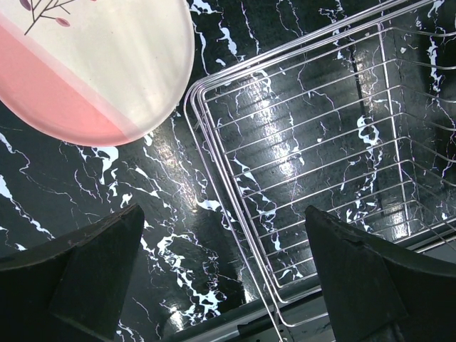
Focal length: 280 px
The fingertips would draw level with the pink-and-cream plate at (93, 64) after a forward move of 18.2 cm.
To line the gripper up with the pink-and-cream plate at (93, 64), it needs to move 13.7 cm to the left.
